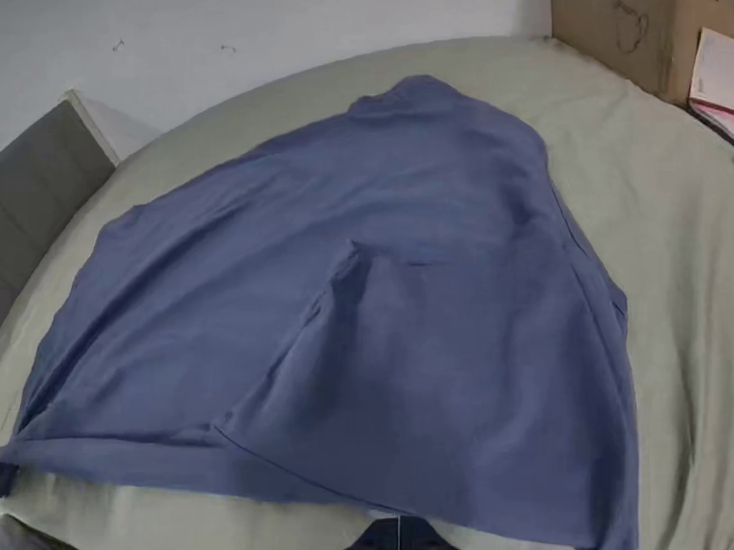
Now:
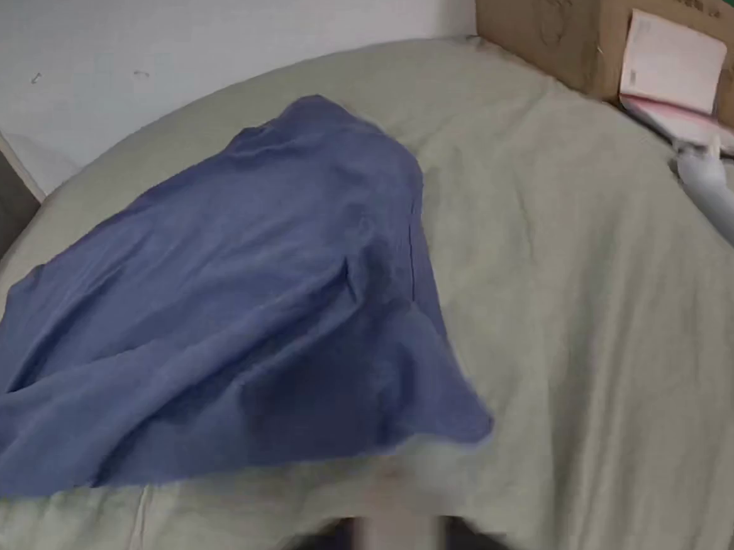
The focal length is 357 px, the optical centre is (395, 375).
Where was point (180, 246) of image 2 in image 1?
[321, 183]
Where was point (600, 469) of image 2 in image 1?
[708, 364]
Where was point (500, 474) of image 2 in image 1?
[641, 359]
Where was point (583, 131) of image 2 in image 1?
[664, 128]
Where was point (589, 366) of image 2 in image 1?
[691, 294]
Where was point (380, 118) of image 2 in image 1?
[490, 100]
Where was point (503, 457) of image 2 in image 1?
[641, 346]
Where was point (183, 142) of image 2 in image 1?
[287, 108]
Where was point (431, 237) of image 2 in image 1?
[560, 193]
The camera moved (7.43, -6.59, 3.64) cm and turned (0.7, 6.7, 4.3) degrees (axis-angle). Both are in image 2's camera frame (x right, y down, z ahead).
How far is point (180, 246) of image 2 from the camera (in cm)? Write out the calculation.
Same point in image 1: (321, 183)
Lens distortion: too large to triangulate
Depth ≈ 28.7 cm
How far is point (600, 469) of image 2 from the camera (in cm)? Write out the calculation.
Same point in image 1: (708, 364)
Lens distortion: too large to triangulate
Depth ≈ 15.6 cm
